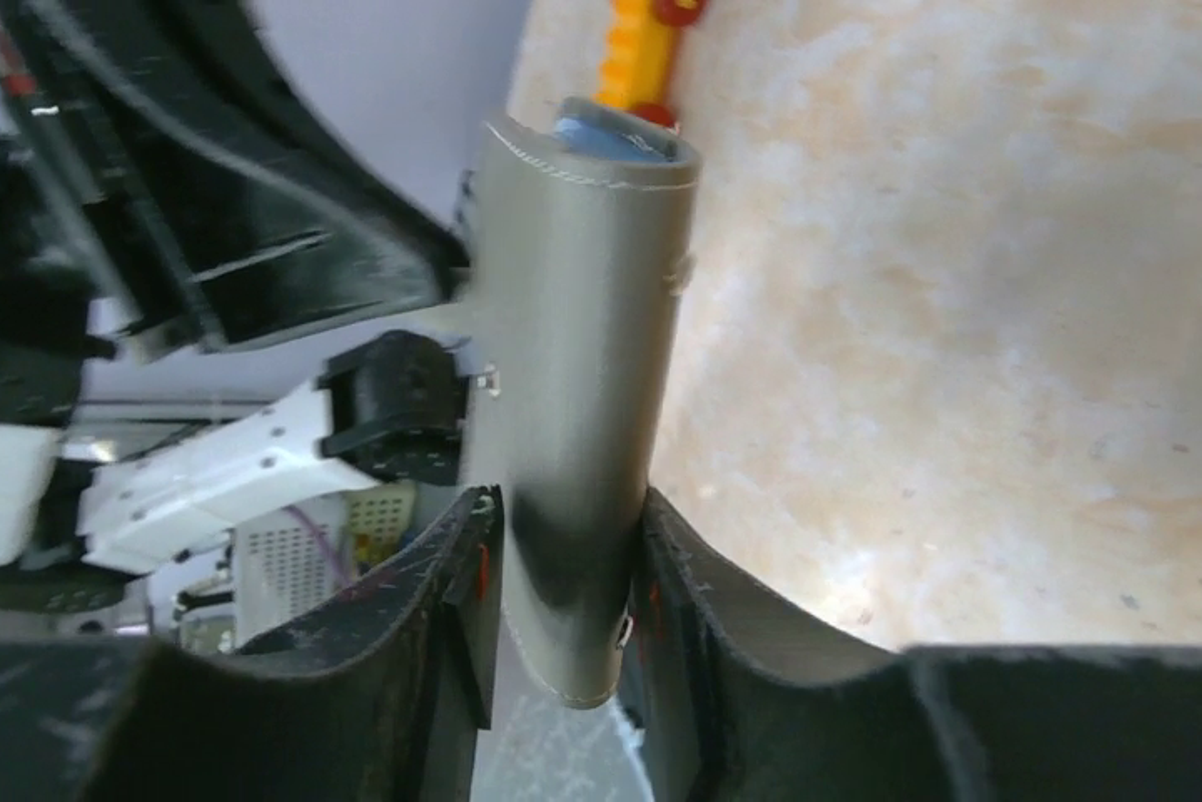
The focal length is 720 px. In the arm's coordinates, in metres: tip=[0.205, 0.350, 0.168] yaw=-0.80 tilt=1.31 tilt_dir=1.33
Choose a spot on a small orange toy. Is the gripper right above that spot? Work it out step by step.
Small orange toy: pixel (648, 67)
Going straight down, the gripper lands at: (1020, 495)
Gap right in the picture ≈ -0.166 m
Gap up in the picture ≈ 0.215 m
Picture right, in the arm's axes = (cos(yaw), sin(yaw)) = (cos(-0.80), sin(-0.80)) = (0.697, -0.717)
Picture up, in the arm's axes = (-sin(yaw), cos(yaw)) = (0.717, 0.697)
Move = gap right * picture right + gap up * picture up = -0.166 * (0.697, -0.717) + 0.215 * (0.717, 0.697) = (0.038, 0.269) m
Goal = tip + move = (0.205, 0.350) + (0.038, 0.269) = (0.243, 0.619) m
Distance to move = sqrt(0.038^2 + 0.269^2) = 0.272 m
Lined up (within 0.02 m)? 0.272 >= 0.02, so no
